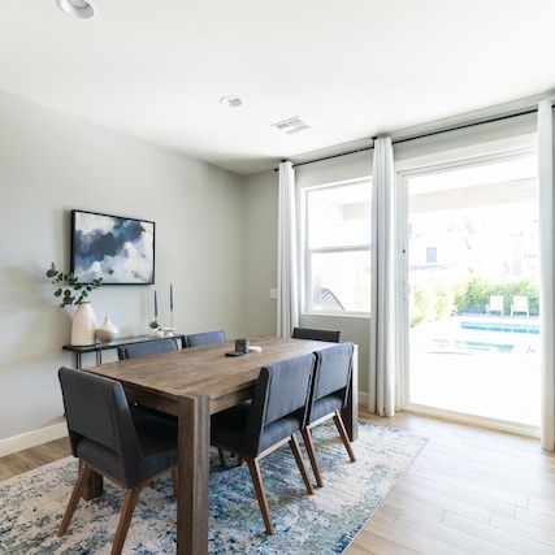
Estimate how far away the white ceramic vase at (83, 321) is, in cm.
301.6
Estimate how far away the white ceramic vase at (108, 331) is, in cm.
308.4
